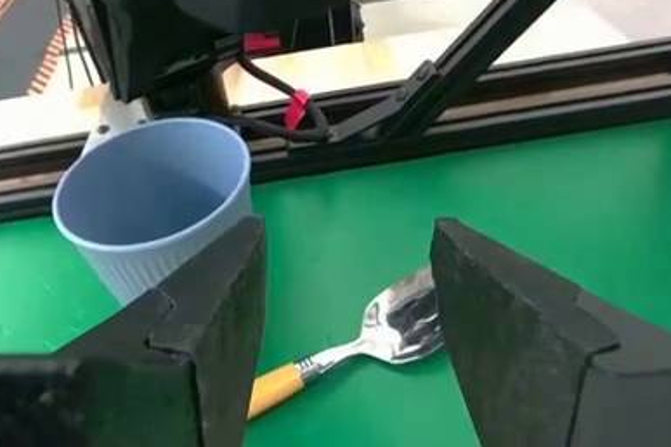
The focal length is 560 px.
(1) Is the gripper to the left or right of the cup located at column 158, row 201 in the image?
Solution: right
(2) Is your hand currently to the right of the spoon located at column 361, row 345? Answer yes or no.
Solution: No
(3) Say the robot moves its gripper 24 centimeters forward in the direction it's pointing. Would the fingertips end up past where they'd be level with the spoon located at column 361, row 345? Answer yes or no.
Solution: Yes
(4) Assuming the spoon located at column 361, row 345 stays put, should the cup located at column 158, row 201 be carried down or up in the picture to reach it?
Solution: down
